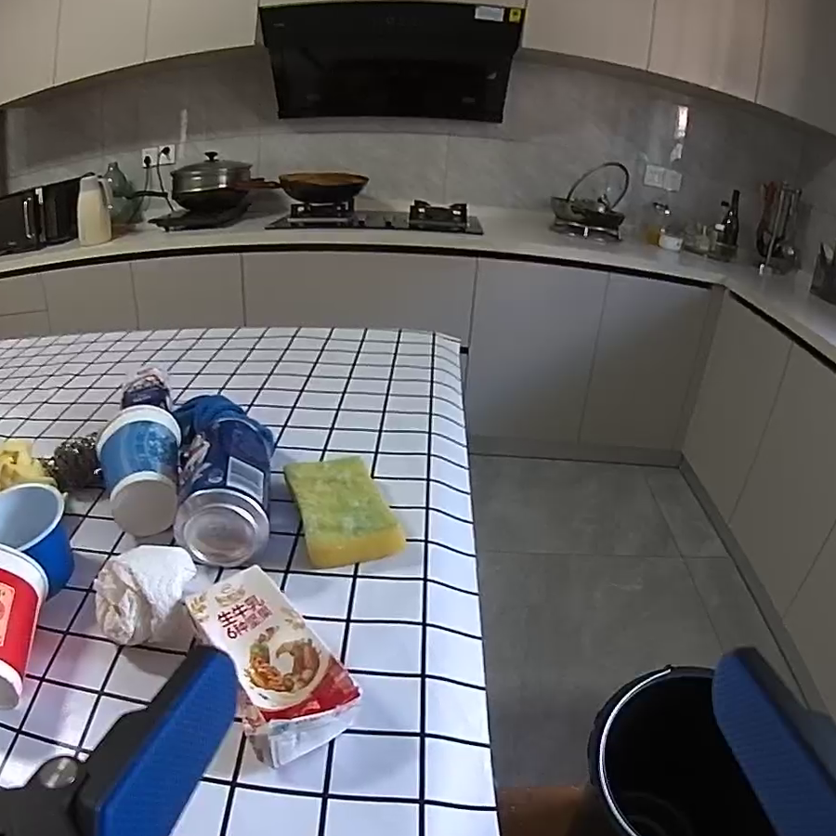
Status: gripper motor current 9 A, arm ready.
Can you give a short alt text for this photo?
Cluttered checked table in a kitchen

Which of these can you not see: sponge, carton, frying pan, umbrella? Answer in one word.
Umbrella

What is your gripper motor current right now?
My gripper motor current is 9 A.

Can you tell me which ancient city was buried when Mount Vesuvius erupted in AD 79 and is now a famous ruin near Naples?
Pompeii

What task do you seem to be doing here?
I seem to be clearing rubbish from the table into the black bin.

